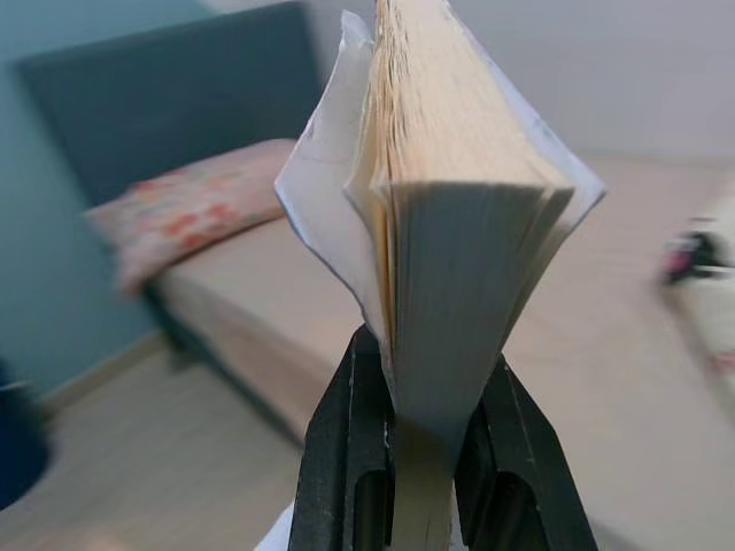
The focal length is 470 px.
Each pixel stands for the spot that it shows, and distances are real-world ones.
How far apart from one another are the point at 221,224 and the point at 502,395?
1.073 m

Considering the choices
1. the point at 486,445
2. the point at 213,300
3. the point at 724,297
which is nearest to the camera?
the point at 486,445

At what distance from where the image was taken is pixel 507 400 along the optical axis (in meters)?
0.072

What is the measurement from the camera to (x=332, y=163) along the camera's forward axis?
86 mm

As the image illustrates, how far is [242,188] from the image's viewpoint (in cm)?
109.2

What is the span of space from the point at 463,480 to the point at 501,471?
0.012 m

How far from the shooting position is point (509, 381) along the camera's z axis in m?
0.076

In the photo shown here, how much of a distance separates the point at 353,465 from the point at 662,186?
1025 mm

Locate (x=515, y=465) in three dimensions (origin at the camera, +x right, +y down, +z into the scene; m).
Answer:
(0.020, 0.027, 0.064)

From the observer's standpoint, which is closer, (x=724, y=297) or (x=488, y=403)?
(x=488, y=403)

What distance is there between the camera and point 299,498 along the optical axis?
0.202 ft

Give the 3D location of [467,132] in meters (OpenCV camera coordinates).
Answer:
(0.016, -0.021, 0.072)

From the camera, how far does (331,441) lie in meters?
0.066

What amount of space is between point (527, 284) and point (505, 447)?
0.077ft

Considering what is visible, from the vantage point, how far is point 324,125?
0.313 feet

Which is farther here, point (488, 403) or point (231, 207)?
point (231, 207)

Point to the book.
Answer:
(448, 207)

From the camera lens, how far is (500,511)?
67mm
